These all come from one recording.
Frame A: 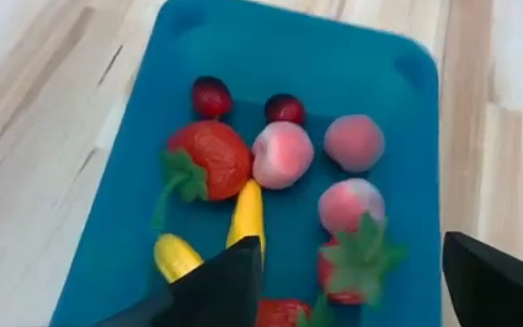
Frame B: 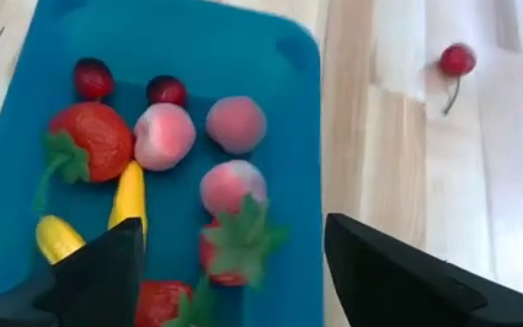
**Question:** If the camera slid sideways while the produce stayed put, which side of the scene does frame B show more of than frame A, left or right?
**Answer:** right

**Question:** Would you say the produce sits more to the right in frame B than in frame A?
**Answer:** no

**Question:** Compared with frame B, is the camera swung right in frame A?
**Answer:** no

